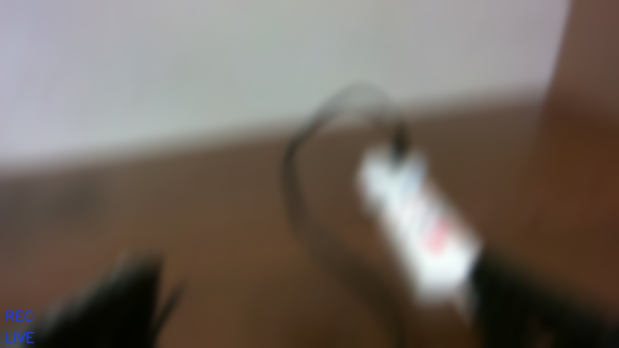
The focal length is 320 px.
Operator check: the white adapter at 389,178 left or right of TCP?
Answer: right
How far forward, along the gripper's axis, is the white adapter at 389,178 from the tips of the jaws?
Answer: 23.3 cm
